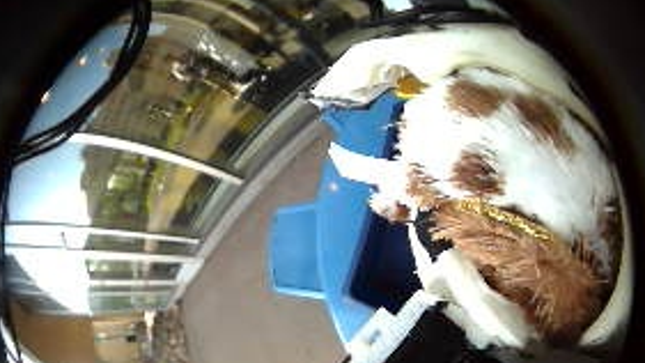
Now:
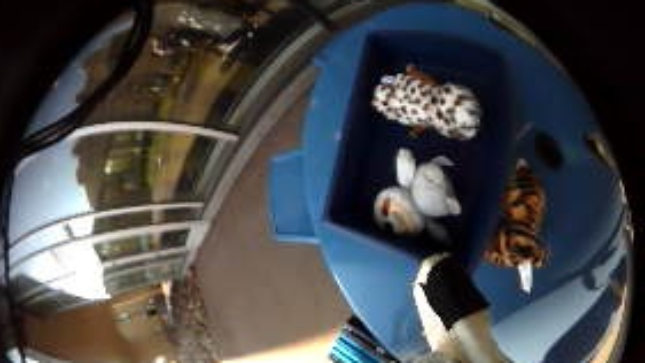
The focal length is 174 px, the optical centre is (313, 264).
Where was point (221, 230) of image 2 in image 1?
[213, 272]
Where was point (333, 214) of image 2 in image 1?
[354, 289]
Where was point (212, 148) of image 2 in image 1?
[215, 187]
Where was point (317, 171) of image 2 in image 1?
[332, 238]
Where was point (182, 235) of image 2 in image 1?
[173, 268]
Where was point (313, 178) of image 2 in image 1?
[327, 245]
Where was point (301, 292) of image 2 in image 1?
[293, 343]
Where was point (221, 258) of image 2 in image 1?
[210, 298]
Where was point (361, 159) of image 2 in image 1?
[380, 237]
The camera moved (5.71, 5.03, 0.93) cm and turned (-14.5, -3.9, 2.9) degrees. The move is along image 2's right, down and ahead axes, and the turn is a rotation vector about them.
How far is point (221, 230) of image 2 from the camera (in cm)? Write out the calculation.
In image 1: (213, 272)
Lens distortion: too large to triangulate
Depth ≈ 231.7 cm
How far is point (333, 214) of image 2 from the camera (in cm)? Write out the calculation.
In image 1: (354, 289)
Lens distortion: small
Without the rotation = (354, 289) rotated by (14.5, 3.9, -2.9) degrees = (367, 242)
Shift in x = 367 − 333 = 34 px
Pixels from centre = 367 − 313 = 54 px
Depth = (focal length × move right − pixels from centre × move ahead) / shift = (174 × 5.71 − 54 × 0.93) / 34 = (993.54 − 50.22) / 34 = 943.32 / 34 = 27.7 cm
